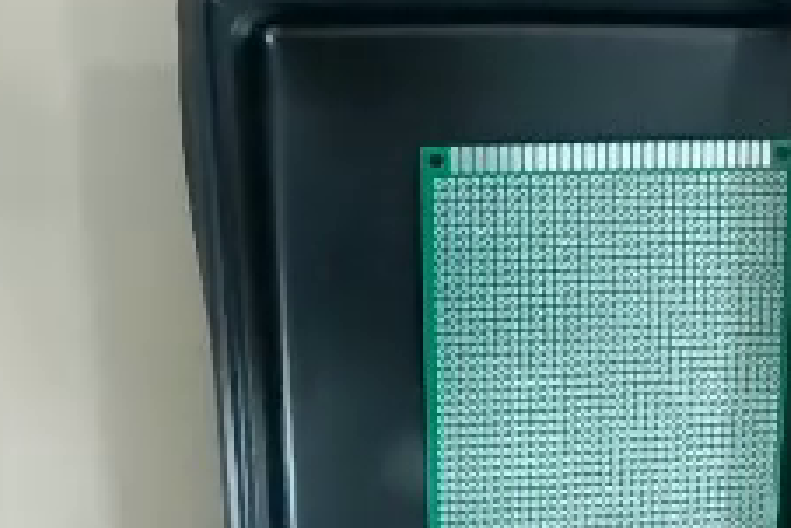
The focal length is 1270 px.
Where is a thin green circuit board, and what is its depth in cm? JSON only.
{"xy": [607, 281], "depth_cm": 25.7}
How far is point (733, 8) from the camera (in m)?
0.23
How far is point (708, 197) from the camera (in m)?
0.25
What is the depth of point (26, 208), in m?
0.25
